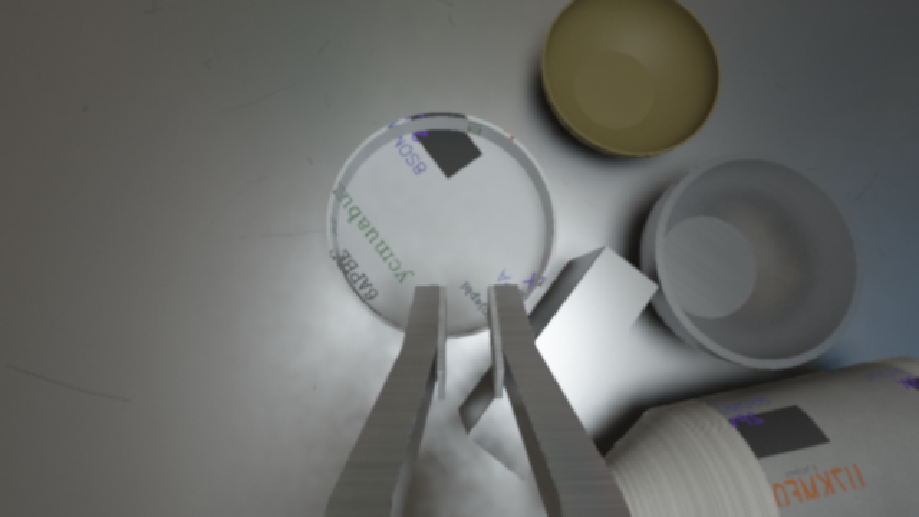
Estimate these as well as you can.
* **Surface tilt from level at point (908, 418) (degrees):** 35
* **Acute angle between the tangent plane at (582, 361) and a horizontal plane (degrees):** 0
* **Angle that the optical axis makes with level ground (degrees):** 81
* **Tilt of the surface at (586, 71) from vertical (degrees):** 89
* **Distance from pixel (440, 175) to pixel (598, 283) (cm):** 9.1
